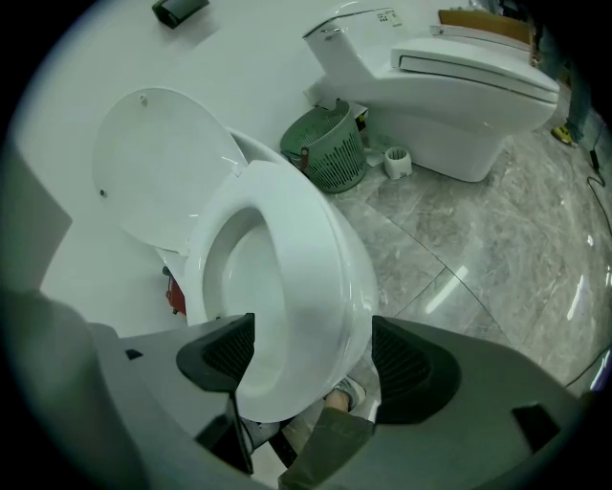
Query: Less than 0.1 m from the camera: is that where the point at [275, 164] is?
Result: nope
Query: From where this photo was taken, how far away is the point at [406, 182] in metres?
Result: 0.516 m
Query: please estimate depth for the point at [188, 233]
In metres, please.
Result: 0.326 m
Query: How much distance separates the camera from the point at [336, 189] in metres?
Result: 0.656 m
Query: In the actual world, the point at [188, 233] is how far from the point at [194, 304] in metres?
Result: 0.192 m
Query: Give me the depth of the point at [287, 121]. In metres, please.
Result: 0.566 m
Query: Say how far the point at [336, 189] is from the point at [380, 148]. In metres, please.
Result: 0.330 m
